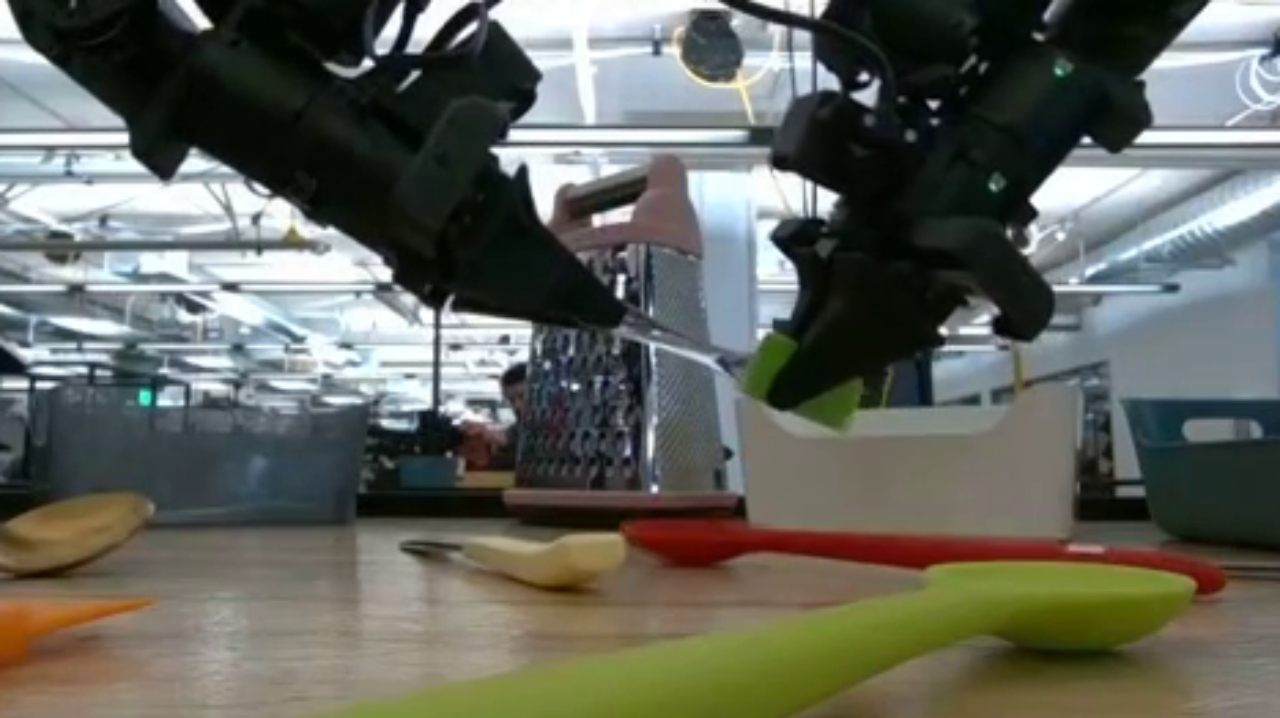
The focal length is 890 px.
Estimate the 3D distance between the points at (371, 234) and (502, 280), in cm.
6.1
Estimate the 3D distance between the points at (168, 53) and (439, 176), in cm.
16.8
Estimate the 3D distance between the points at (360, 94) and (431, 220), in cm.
10.2
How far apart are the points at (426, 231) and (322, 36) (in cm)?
13.8
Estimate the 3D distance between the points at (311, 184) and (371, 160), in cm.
2.7
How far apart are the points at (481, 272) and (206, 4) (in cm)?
16.3
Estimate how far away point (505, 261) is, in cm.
37.9
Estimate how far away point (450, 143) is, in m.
0.31
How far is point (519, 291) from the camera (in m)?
0.38
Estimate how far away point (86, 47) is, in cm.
36.3
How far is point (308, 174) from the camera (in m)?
0.37
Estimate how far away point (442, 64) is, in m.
0.38
